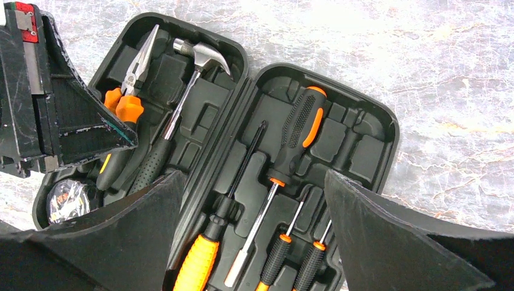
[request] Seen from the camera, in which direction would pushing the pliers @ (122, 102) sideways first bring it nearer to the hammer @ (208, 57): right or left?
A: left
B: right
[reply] B
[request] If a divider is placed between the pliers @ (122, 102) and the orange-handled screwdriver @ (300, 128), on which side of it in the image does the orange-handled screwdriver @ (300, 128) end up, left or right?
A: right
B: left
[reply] A
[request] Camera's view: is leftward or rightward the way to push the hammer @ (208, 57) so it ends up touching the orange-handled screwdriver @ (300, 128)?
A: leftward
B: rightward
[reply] B
